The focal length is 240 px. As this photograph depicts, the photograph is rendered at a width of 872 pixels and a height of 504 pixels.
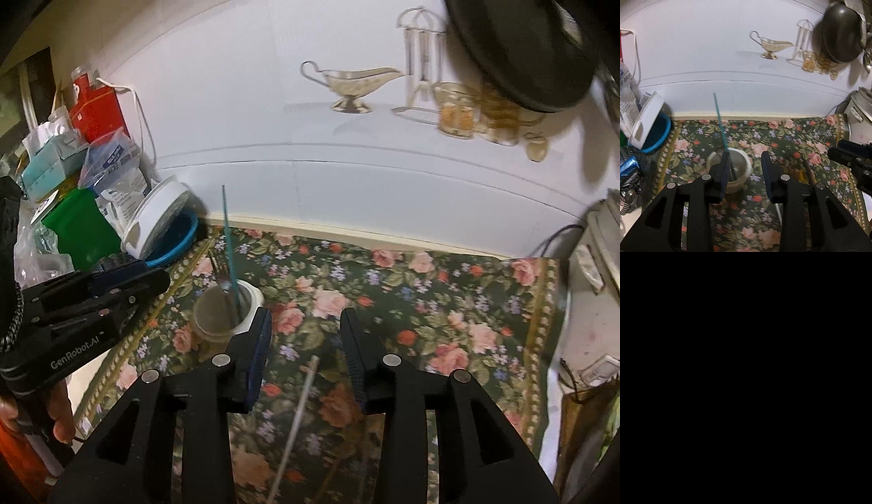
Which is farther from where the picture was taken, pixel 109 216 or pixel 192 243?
pixel 192 243

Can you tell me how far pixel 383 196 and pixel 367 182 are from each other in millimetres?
34

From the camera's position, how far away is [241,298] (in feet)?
0.99

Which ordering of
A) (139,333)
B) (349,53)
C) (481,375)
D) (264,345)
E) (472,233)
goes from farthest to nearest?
(139,333)
(472,233)
(481,375)
(349,53)
(264,345)

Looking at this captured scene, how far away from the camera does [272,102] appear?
30.0 centimetres

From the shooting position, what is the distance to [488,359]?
0.25 meters

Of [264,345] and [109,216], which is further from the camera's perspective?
[109,216]

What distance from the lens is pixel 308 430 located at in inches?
9.41

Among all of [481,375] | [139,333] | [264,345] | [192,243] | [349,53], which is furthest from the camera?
[192,243]

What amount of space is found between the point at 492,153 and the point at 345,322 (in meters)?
0.33

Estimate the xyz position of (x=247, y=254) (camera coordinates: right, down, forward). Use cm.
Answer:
(-11.2, -0.5, 47.4)

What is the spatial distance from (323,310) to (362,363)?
0.975 ft

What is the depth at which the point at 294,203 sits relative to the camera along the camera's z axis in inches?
16.86

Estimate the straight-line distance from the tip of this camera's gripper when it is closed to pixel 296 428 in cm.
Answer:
21.1

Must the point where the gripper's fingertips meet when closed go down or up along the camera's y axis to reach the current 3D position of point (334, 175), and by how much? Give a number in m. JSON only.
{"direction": "up", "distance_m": 0.164}

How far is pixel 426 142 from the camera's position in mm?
268

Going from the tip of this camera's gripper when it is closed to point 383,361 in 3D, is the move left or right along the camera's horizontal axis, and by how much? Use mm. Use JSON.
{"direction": "right", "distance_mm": 25}

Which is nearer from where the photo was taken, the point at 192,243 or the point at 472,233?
the point at 472,233

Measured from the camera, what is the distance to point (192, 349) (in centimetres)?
33.5

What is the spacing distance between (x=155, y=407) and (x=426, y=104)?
359mm

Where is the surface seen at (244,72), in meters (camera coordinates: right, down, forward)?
(-0.087, -0.274, 0.269)

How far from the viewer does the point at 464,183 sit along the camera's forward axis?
28.4 centimetres

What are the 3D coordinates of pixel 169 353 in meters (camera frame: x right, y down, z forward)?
(-0.224, 0.161, 0.330)

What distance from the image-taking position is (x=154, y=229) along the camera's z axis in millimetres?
377

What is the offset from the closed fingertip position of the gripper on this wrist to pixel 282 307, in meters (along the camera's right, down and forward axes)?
(-0.035, 0.045, 0.246)

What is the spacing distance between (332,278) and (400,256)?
0.13 metres

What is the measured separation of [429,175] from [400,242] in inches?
5.23
